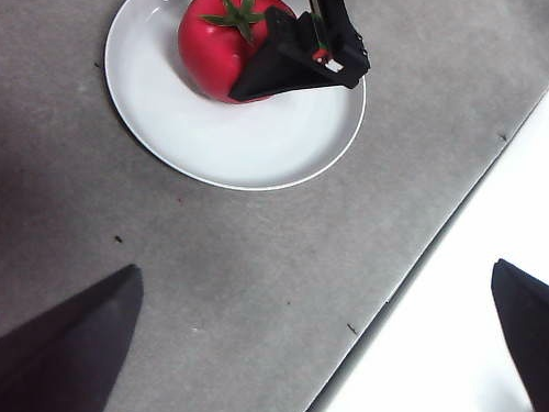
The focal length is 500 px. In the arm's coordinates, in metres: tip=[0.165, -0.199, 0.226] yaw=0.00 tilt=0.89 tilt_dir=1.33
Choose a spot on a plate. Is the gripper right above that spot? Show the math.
Plate: pixel (212, 148)
Spot straight below the gripper: (225, 363)
Error right in the image ≈ -0.023 m
Error up in the image ≈ 0.134 m
Image right, in the arm's axes = (cos(yaw), sin(yaw)) = (cos(0.00), sin(0.00)) = (1.000, 0.000)
Image up, in the arm's axes = (-sin(yaw), cos(yaw)) = (0.000, 1.000)
Move = error right × image right + error up × image up = -0.023 × (1.000, 0.000) + 0.134 × (0.000, 1.000) = (-0.023, 0.134) m
New position = tip + move = (0.165, -0.199) + (-0.023, 0.134) = (0.142, -0.065) m
Distance to move = √((-0.023)² + 0.134²) = 0.136 m
Lined up (within 0.02 m)? 0.136 ≥ 0.02, so no
